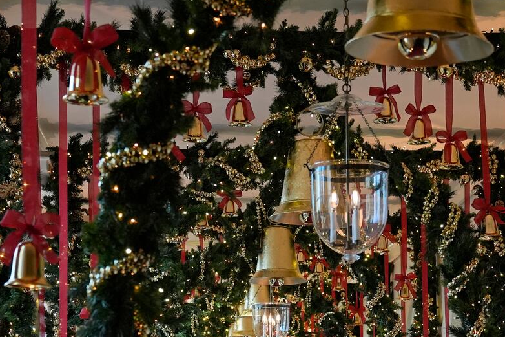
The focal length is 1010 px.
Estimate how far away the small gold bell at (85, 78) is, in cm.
338.7
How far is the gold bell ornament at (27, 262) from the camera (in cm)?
323.2
